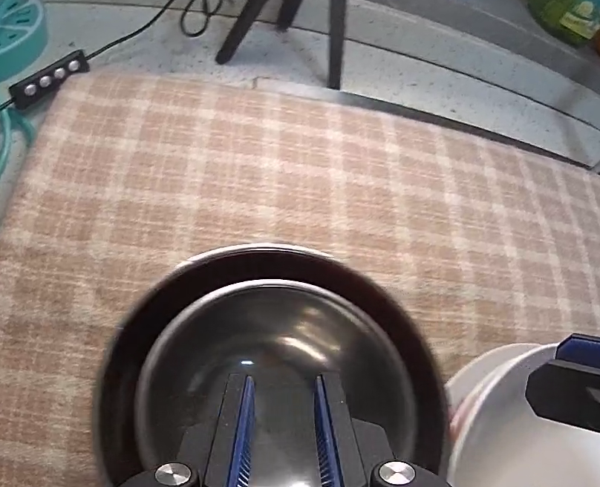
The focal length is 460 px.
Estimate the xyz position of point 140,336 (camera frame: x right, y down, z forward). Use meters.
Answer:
(-0.060, 0.035, 0.162)

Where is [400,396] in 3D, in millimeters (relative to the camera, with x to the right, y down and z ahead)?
(43, 64, 181)

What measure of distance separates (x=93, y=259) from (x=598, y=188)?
0.483 metres

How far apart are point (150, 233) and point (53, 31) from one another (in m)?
0.279

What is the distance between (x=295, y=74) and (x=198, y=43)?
98 mm

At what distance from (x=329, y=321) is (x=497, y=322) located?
0.161m

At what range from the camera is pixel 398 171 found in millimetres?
337

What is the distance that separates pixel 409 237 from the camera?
306 mm

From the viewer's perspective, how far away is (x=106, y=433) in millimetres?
141

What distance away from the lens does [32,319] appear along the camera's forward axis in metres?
0.214

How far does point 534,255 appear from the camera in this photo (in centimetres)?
33.5

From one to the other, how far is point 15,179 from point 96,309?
137 mm

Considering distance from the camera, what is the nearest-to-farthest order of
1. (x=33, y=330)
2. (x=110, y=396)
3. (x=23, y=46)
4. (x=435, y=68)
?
(x=110, y=396) → (x=33, y=330) → (x=23, y=46) → (x=435, y=68)

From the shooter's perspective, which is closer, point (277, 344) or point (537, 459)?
point (277, 344)

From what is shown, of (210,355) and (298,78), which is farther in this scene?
(298,78)

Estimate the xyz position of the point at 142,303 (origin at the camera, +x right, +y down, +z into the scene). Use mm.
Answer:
(-60, 22, 165)

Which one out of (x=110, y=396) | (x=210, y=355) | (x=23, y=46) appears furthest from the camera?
(x=23, y=46)

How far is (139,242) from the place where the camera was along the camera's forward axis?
253mm

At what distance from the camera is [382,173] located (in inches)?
12.96

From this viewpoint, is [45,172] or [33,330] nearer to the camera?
[33,330]

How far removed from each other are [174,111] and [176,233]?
0.102 meters

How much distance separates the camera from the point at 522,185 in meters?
0.375

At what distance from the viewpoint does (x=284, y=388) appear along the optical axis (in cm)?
18.5
